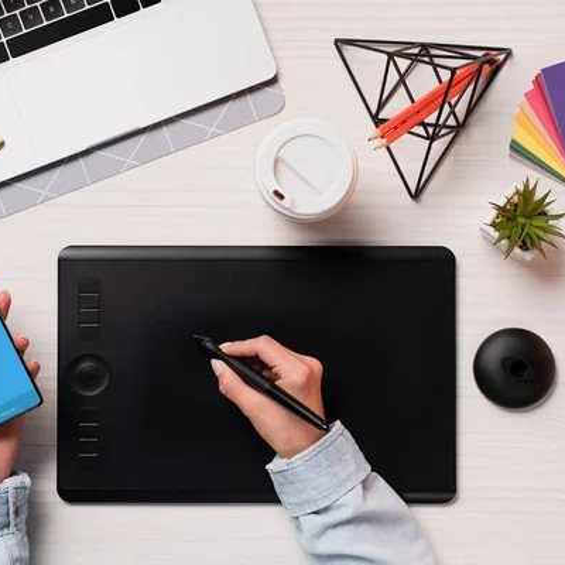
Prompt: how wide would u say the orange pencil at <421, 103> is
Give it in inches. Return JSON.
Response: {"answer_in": 0.3}

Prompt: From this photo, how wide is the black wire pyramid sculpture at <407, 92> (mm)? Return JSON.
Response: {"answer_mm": 146}

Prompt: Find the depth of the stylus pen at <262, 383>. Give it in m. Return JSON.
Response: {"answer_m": 1.165}

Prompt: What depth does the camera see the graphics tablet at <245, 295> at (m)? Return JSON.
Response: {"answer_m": 1.233}

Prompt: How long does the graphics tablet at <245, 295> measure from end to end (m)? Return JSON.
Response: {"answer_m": 0.375}

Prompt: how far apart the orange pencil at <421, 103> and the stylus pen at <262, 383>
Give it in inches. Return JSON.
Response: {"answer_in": 11.4}

